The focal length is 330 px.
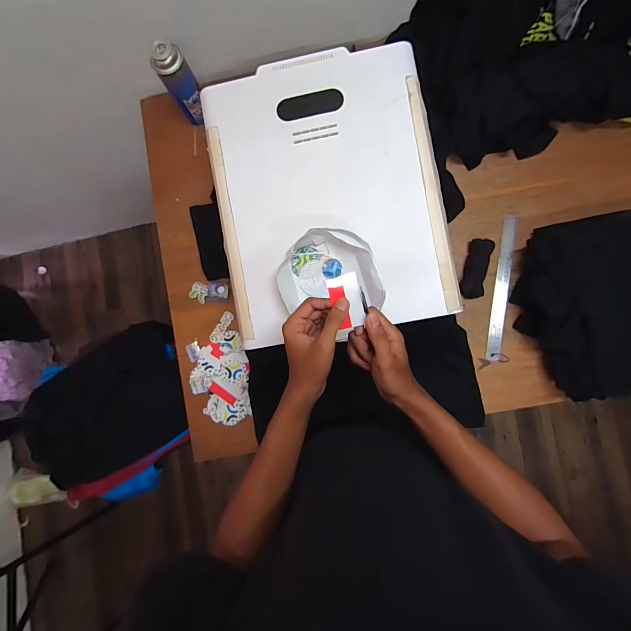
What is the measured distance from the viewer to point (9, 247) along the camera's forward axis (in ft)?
5.427

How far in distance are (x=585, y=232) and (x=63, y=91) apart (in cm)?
189.1

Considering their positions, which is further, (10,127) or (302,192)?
(10,127)

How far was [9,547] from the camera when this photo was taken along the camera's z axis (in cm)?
146.4

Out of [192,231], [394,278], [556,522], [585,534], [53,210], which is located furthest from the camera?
[53,210]

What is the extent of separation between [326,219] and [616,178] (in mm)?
696

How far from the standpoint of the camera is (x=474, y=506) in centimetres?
37.7

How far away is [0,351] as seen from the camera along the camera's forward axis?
1569 millimetres

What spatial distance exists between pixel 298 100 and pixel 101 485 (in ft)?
3.704

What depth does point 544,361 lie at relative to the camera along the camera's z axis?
2.310ft

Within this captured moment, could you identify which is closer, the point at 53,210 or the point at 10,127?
the point at 10,127

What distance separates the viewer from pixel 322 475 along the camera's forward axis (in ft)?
1.378

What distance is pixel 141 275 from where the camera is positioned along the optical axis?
1.629 m

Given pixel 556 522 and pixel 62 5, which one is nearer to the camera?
pixel 556 522

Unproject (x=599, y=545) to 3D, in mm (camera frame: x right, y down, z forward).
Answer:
(1203, 975, 1390)

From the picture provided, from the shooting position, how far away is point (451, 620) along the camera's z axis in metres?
0.353

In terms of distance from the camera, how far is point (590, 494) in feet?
4.672

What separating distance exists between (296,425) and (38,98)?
174.1 centimetres

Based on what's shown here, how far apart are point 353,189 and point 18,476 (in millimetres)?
2012

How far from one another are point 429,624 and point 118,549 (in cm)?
178.4

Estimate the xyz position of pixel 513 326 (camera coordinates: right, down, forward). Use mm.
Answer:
(440, 25, 727)

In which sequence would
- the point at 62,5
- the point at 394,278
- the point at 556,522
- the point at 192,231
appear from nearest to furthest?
the point at 556,522, the point at 394,278, the point at 192,231, the point at 62,5

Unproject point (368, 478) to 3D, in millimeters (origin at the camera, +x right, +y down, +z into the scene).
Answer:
(68, 212, 424)
